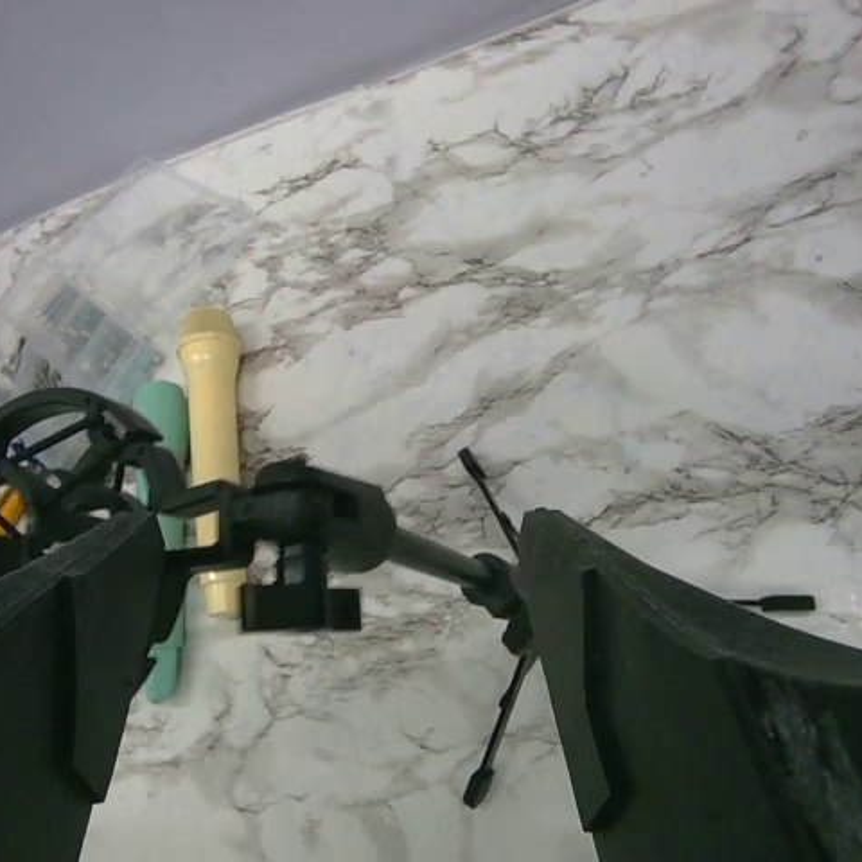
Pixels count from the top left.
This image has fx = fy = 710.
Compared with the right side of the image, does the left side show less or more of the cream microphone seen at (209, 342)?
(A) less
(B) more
B

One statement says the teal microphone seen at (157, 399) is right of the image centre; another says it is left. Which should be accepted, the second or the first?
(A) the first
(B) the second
B

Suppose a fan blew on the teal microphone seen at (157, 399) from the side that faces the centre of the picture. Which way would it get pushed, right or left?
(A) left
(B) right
A

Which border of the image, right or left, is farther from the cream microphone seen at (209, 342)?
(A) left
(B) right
B

